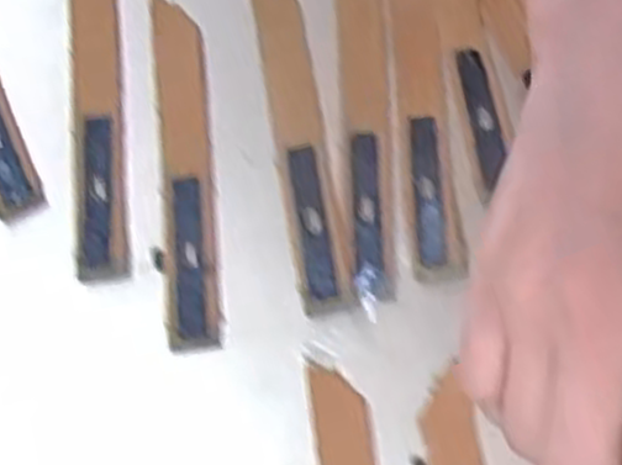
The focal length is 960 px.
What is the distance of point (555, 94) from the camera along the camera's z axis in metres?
0.248

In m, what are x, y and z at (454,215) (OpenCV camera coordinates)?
(0.047, -0.006, 0.310)

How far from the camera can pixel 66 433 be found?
0.301 m

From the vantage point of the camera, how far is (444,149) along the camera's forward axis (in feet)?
1.048

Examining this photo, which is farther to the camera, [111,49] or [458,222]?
[111,49]

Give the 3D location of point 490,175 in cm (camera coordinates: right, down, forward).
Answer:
(6.0, -1.9, 31.5)

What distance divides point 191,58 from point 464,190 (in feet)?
0.353

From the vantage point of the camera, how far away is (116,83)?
13.32 inches

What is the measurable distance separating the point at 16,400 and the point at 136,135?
9.2cm

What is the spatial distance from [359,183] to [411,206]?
0.063ft

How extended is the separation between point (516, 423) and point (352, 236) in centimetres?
9.1

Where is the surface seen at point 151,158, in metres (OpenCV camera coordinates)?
(-0.053, -0.025, 0.325)

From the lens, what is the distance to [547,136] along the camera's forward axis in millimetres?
246

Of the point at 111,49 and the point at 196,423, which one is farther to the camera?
the point at 111,49

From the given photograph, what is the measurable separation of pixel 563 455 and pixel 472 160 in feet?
0.379

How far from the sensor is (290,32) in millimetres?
344

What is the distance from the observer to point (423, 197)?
315 millimetres

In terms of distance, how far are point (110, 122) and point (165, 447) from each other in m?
0.109

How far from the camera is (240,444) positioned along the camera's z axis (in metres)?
0.298

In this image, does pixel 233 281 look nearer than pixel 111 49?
Yes

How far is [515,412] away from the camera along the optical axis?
0.243 metres
